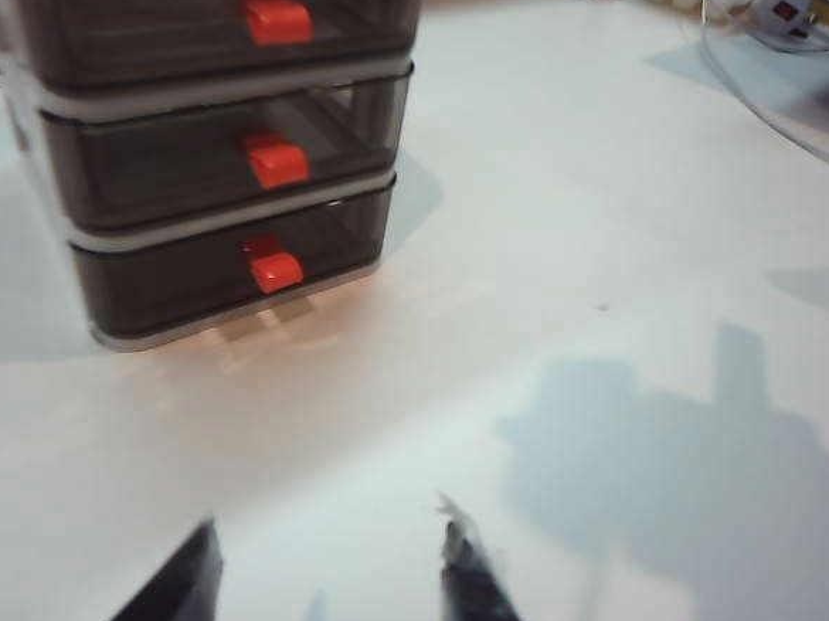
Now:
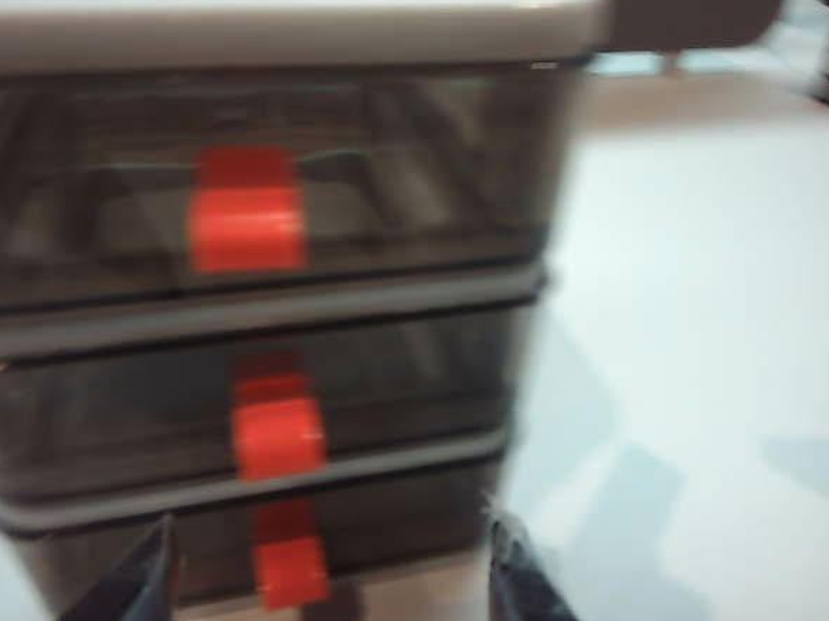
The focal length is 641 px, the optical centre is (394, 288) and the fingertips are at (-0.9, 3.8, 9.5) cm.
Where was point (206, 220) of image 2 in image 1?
[261, 13]
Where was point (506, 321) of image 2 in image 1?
[393, 89]
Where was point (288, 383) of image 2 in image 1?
[274, 136]
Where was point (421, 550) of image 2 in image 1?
[343, 266]
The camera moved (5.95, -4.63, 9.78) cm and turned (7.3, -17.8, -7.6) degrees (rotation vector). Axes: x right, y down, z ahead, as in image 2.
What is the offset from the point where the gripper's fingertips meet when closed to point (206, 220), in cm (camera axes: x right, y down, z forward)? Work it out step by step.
Match in image 1: (261, 13)
Lens distortion: small
With the camera's turn undone = (261, 13) rotated by (-7.3, 17.8, 7.6) degrees = (494, 106)
Parallax in x = 494 - 206 = 288 px
Pixels from centre = 494 - 394 = 100 px
Depth = (focal length * move right - pixels from centre * move ahead) / parallax = (641 * 5.95 - 100 * 9.78) / 288 = (3813.95 - 978) / 288 = 2835.95 / 288 = 9.8 cm
Right of the camera = (x - centre x) * depth / focal length = (206 - 394) * 9.8 / 641 = -2.9 cm
Down from the camera = (y - centre y) * depth / focal length = (220 - 288) * 9.8 / 641 = -1.0 cm
From the fingertips = (right, down, depth) - fingertips = (-2.9, -1.0, 9.8) - (-0.9, 3.8, 9.5) = (-2.0, -4.8, 0.3) cm
If I closed now, would that point be between the fingertips? no
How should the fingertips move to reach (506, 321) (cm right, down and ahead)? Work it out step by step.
Match in image 1: (393, 89)
Lens distortion: small
With the camera's turn undone = (393, 89) rotated by (-7.3, 17.8, 7.6) degrees = (617, 183)
Parallax in y = 183 - 321 = -138 px
Pixels from centre = 183 - 288 = -105 px
Depth = (focal length * move down - pixels from centre * move ahead) / parallax = (641 * (-4.63) - (-105) * 9.78) / (-138) = (-2967.83 - (-1026.9)) / (-138) = -1940.93 / (-138) = 14.1 cm
Right of the camera = (x - centre x) * depth / focal length = (506 - 394) * 14.1 / 641 = 2.5 cm
Down from the camera = (y - centre y) * depth / focal length = (321 - 288) * 14.1 / 641 = 0.7 cm
From the fingertips = (right, down, depth) - fingertips = (2.5, 0.7, 14.1) - (-0.9, 3.8, 9.5) = (3.4, -3.1, 4.6) cm
If I closed now, would that point be between the fingertips? no
